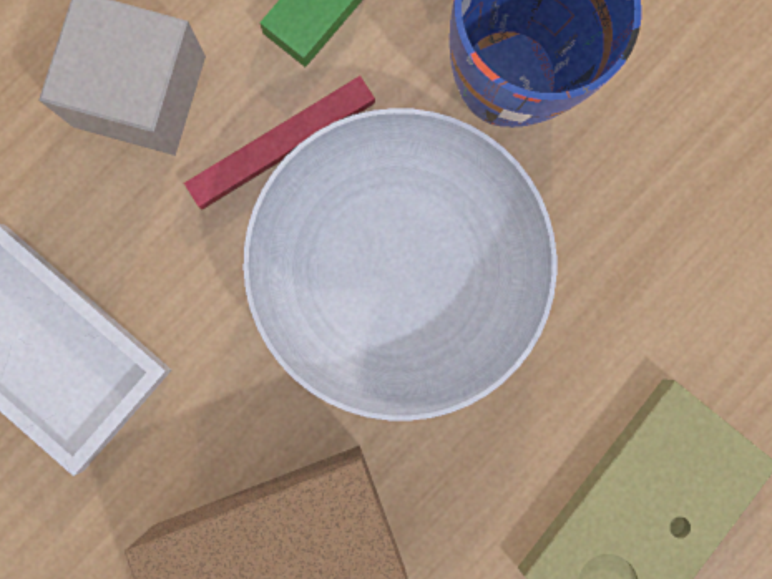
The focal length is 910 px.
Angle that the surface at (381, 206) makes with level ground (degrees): 0
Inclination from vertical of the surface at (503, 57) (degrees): 90
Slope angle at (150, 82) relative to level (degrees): 0
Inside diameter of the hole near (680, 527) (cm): 0.8
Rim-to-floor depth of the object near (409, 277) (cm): 3.6
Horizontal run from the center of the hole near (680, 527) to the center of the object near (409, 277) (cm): 14.3
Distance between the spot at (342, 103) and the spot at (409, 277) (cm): 7.3
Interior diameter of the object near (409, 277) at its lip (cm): 10.8
